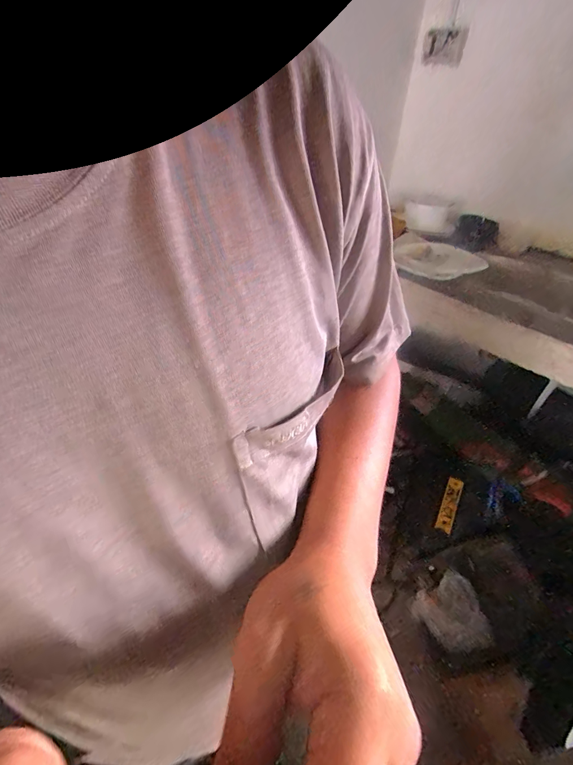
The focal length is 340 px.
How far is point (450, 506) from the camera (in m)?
1.25
